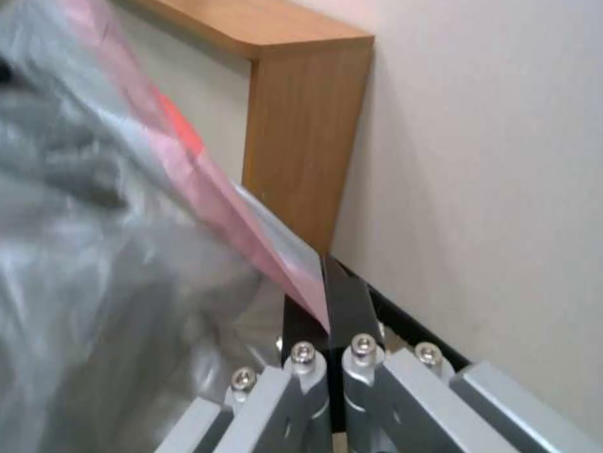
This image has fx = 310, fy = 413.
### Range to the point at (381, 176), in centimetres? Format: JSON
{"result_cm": 63.8}

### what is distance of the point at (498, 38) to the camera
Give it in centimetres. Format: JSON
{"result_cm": 46.3}

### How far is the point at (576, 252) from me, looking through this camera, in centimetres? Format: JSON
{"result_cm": 48.3}

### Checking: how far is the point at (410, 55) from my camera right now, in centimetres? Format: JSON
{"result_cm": 54.0}

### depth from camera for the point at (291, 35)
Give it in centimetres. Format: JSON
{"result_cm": 41.3}

